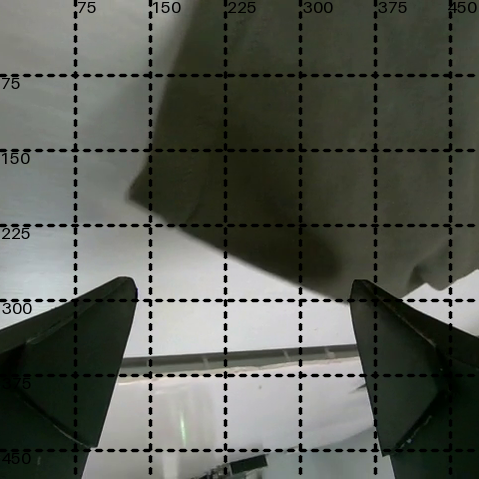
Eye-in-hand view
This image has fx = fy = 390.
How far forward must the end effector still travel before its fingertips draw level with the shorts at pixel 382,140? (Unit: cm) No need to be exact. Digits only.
5
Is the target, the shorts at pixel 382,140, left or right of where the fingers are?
right
